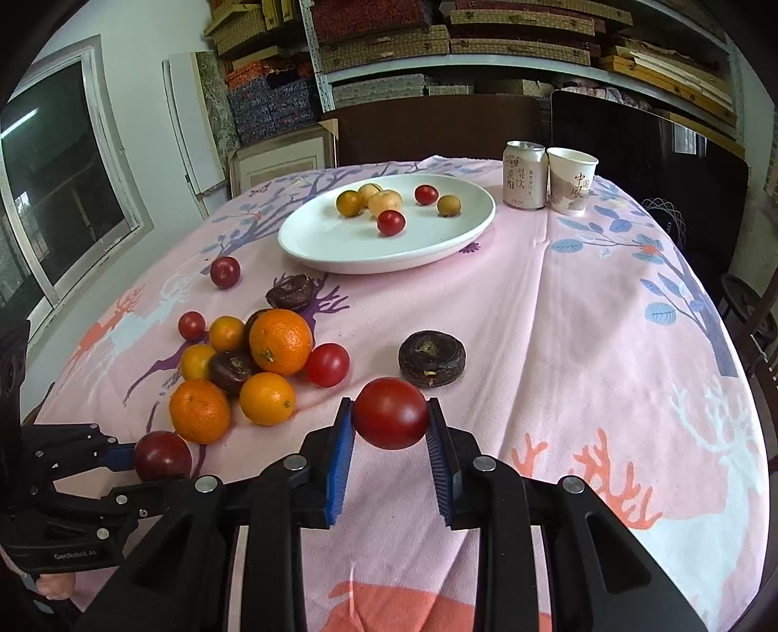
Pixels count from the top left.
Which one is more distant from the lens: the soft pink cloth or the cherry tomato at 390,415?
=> the soft pink cloth
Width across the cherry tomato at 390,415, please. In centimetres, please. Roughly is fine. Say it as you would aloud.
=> three centimetres
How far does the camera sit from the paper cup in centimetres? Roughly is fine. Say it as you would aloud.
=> twenty-eight centimetres
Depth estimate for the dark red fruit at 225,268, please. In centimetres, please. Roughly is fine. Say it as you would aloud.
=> thirty centimetres
